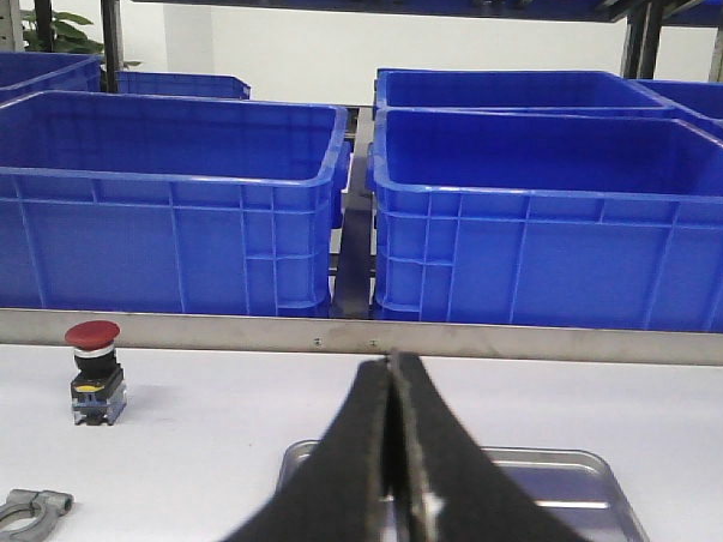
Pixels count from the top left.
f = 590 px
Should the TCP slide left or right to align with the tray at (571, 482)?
right
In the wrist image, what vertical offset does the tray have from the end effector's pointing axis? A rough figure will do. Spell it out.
two hundred thirty-six millimetres down
